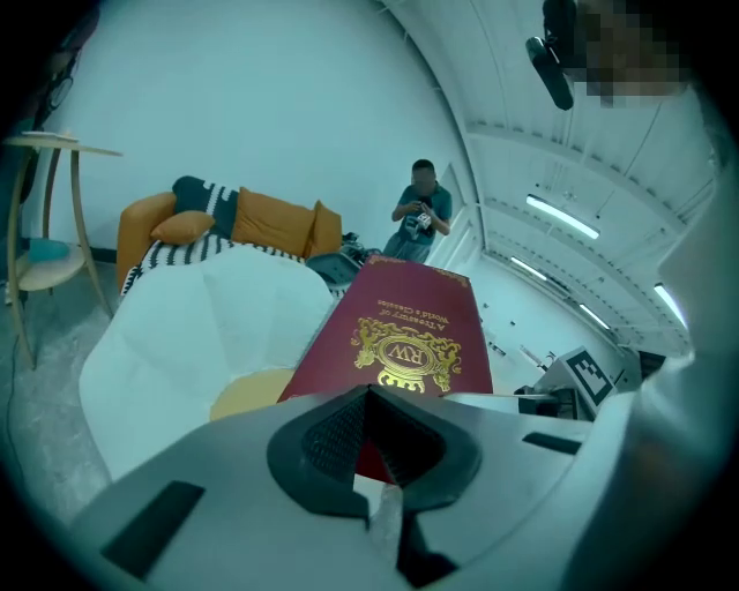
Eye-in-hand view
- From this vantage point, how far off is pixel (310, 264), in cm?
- 104.6 centimetres.
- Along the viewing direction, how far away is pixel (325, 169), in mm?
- 1200 millimetres.
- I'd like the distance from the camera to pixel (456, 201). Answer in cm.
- 299.0 centimetres.
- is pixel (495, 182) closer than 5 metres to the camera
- Yes.
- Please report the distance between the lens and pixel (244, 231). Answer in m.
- 0.873 metres.
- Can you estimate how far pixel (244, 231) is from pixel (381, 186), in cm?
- 139.7 centimetres.
